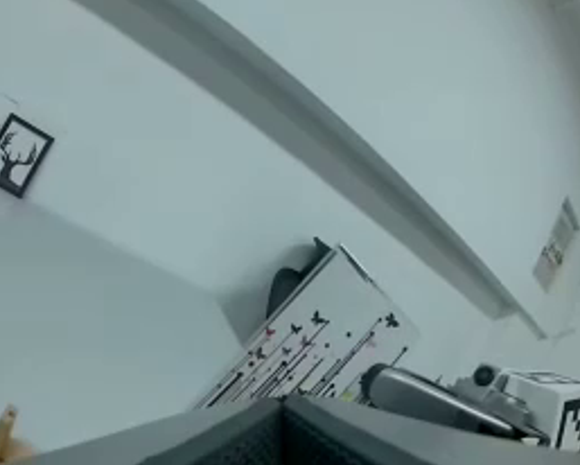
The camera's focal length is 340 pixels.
camera to the spot at pixel (104, 77) distance pls
Options: 0.9 m | 1.8 m
0.9 m
What distance is the spot at pixel (576, 362) from the camera at?
Options: 3.8 m | 1.9 m
1.9 m
Give me the range from the camera to the spot at pixel (497, 222).
Options: 1.5 m | 3.1 m | 6.6 m | 0.7 m
1.5 m
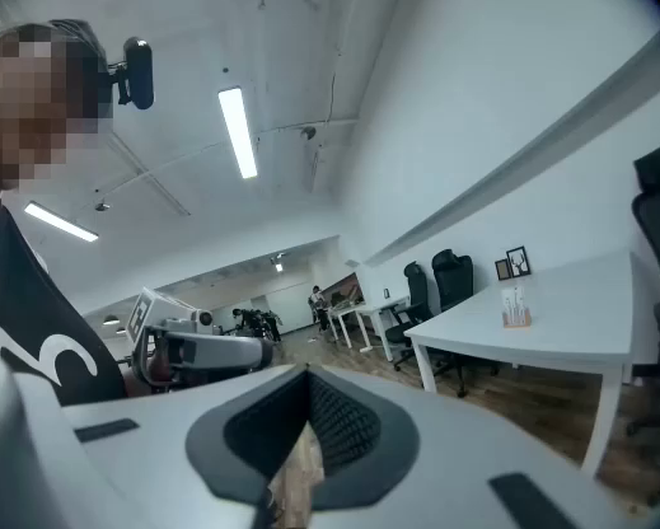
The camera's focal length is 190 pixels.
camera to the spot at pixel (371, 229) distance pls
Options: 1.5 m | 2.7 m
2.7 m
What distance is the spot at pixel (389, 230) from the camera at?
Options: 2.3 m | 1.3 m | 0.5 m | 0.8 m
2.3 m
Give me the range from the camera to the spot at pixel (434, 276).
Options: 2.0 m | 0.4 m | 0.9 m | 4.3 m
2.0 m
